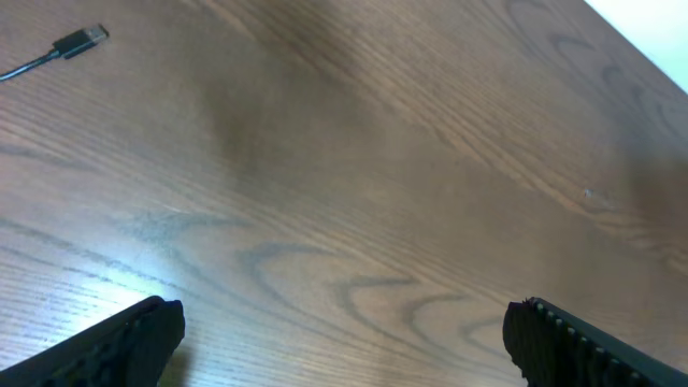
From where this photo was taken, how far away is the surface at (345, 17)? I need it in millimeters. 407
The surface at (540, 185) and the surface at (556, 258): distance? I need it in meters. 0.117
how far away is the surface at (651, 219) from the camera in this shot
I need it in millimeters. 639
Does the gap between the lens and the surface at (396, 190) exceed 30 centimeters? Yes.
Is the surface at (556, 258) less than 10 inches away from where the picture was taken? No.
